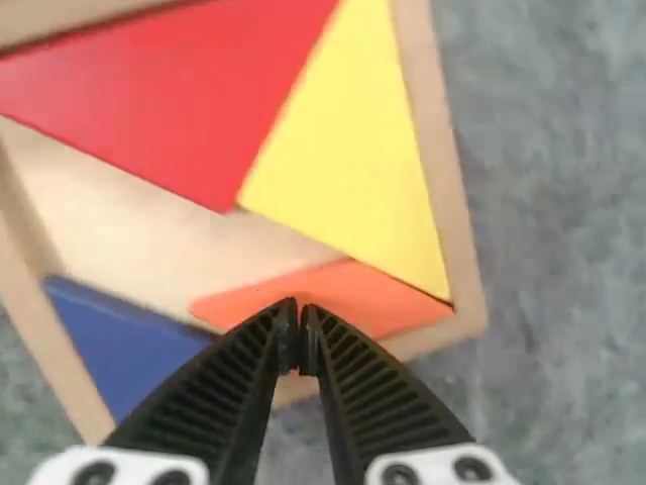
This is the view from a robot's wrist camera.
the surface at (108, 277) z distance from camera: 12.7 cm
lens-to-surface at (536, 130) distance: 13.9 cm
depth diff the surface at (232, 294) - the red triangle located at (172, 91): 2.3 cm
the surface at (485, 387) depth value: 16.0 cm
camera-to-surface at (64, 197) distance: 12.0 cm
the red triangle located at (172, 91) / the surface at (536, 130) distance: 10.5 cm
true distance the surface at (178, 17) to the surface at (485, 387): 14.7 cm
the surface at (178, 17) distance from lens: 10.6 cm
